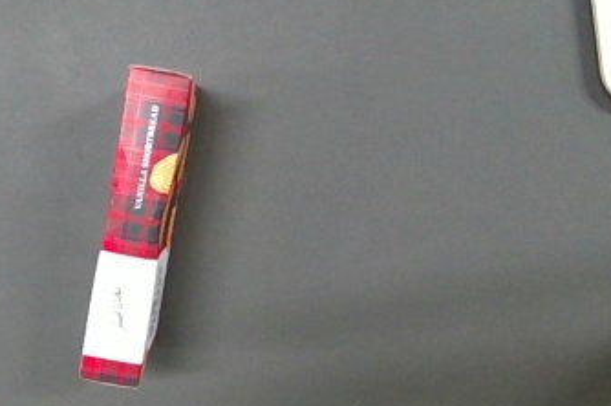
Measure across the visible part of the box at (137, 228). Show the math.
Actual size ≈ 21.2 cm
Endpoints: (112, 384), (164, 71)
Apparent size = √((164 − 112)² + (384 − 71)²) = 317 px
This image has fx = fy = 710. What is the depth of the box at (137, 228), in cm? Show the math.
Distance = focal length × actual size ÷ apparent size = 710 × 21.2 ÷ 317 = 47.5 cm
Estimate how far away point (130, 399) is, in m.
0.590
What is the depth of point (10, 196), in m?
0.564
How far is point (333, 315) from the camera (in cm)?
57.7
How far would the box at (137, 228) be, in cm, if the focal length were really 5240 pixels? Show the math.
Distance = focal length × actual size ÷ apparent size = 5240 × 21.2 ÷ 317 = 350.4 cm
